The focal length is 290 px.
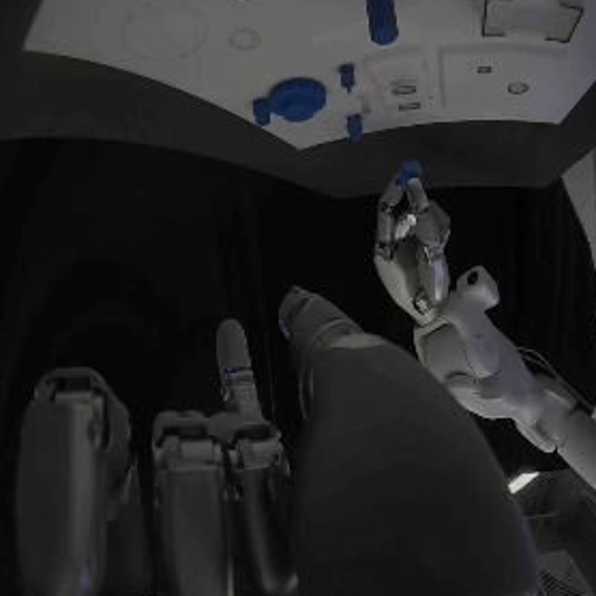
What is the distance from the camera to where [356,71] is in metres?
0.27

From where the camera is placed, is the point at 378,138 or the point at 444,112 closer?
the point at 444,112

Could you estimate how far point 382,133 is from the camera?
425mm

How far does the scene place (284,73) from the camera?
0.27 metres

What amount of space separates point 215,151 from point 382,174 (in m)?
0.38

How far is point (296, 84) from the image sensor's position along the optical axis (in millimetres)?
281

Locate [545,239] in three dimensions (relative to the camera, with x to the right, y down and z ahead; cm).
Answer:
(110.0, -27.9, 102.8)

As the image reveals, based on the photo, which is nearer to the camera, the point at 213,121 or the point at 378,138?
the point at 213,121

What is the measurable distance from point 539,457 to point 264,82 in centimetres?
174.1

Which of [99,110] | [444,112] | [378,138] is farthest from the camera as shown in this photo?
[378,138]

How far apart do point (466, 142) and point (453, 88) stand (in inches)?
7.43

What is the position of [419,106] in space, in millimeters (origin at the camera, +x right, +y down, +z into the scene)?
(140, -191, 311)

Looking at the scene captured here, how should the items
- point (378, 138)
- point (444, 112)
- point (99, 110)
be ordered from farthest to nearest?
point (378, 138) → point (444, 112) → point (99, 110)

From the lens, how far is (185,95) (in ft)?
0.91

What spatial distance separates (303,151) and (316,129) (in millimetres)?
85

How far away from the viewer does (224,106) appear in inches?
12.34

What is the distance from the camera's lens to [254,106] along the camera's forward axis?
1.028 feet

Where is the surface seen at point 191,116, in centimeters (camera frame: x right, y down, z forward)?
(-12.6, -18.0, 32.2)

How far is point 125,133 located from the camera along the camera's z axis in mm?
317

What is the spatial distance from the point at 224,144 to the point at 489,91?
0.35 m

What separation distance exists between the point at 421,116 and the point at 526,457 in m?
1.53

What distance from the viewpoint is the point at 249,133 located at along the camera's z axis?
0.40m
